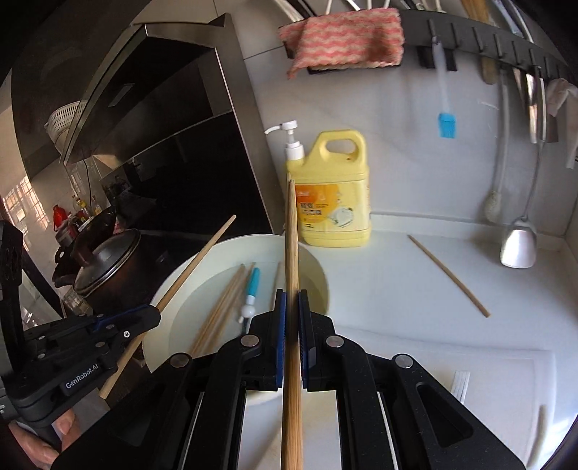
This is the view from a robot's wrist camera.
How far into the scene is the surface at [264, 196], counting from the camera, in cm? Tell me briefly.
The surface at [264, 196] sits 44.1 cm from the camera.
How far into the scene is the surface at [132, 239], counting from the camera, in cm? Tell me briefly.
The surface at [132, 239] sits 34.1 cm from the camera.
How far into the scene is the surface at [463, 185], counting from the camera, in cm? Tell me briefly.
The surface at [463, 185] sits 31.3 cm from the camera.
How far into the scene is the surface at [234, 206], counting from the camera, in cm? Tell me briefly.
The surface at [234, 206] sits 47.5 cm from the camera.
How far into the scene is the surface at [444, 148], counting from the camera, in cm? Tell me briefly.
The surface at [444, 148] sits 29.3 cm from the camera.
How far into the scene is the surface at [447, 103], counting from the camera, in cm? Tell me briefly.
The surface at [447, 103] sits 24.0 cm from the camera.
